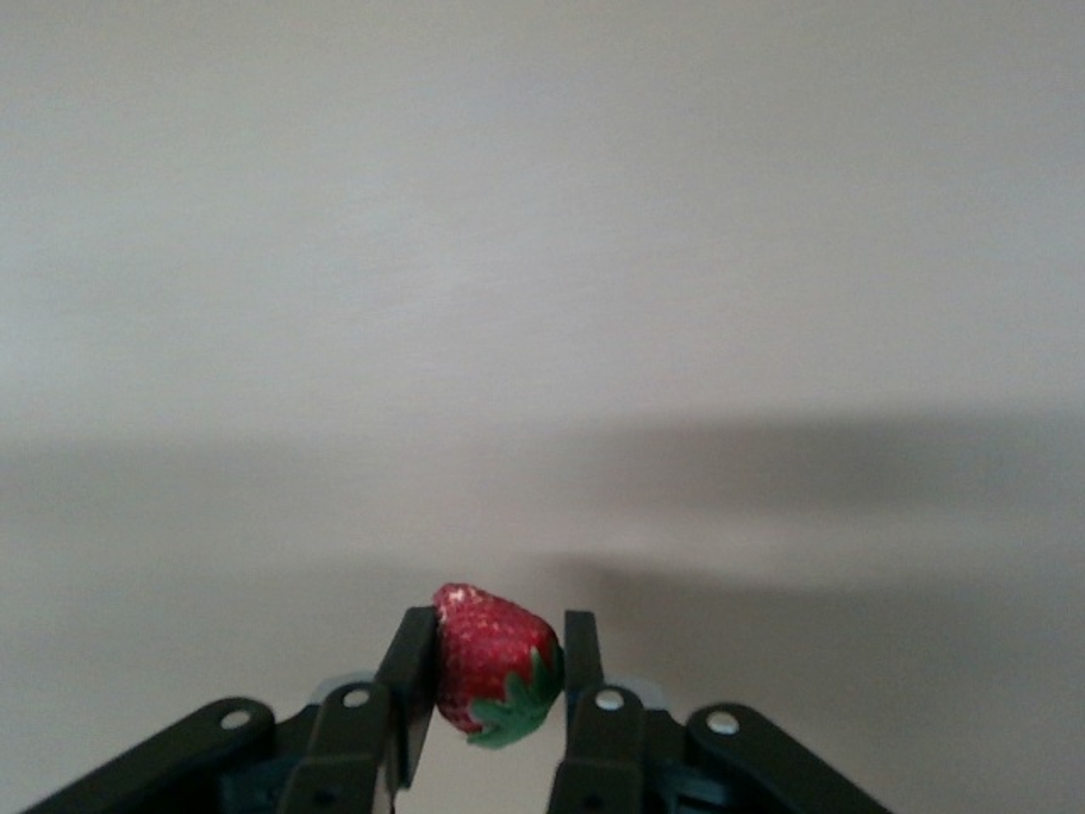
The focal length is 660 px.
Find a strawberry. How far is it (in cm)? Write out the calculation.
Location: (499, 682)
Edge pixels: (497, 597), (502, 745)
Apparent span = √((502 - 497)² + (745 - 597)²) = 148 px
True span ≈ 3.0 cm
Depth = focal length × true span / apparent span = 660 × 3.0 / 148 = 13.4 cm
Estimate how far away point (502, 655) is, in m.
0.13
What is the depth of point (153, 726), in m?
0.26
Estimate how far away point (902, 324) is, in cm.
19.6
